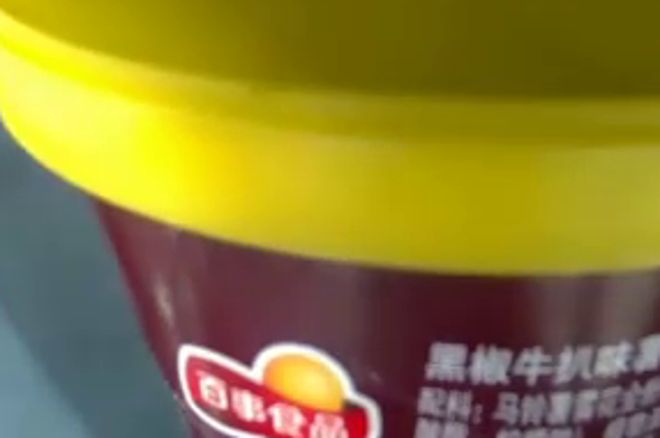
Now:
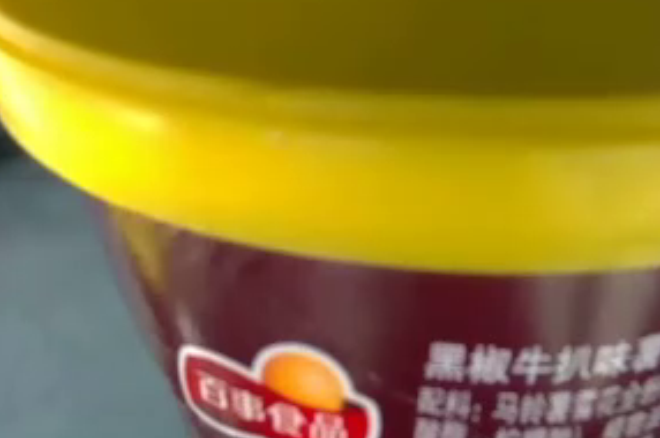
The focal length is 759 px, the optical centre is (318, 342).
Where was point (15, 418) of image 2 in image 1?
[101, 268]
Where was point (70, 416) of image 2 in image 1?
hidden
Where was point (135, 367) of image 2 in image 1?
hidden
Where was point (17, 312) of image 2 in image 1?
hidden
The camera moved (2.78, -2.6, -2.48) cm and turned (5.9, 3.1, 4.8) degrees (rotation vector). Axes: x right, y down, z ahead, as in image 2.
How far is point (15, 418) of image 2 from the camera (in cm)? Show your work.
In image 1: (101, 268)
Lens distortion: small
Without the rotation = (101, 268) rotated by (-5.9, -3.1, -4.8) degrees = (54, 366)
Disparity in y = 366 - 418 = -52 px
Pixels from centre = 366 - 342 = 24 px
Depth = (focal length × move down - pixels from centre × move ahead) / disparity = (759 × (-2.6) - 24 × (-2.48)) / (-52) = (-1973.4 - (-59.52)) / (-52) = -1913.88 / (-52) = 36.8 cm
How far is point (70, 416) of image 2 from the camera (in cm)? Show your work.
In image 1: hidden, so can't triangulate
Depth ≈ 36.2 cm
